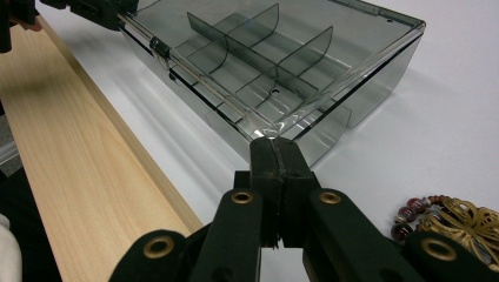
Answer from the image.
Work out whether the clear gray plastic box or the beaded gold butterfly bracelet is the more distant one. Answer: the clear gray plastic box
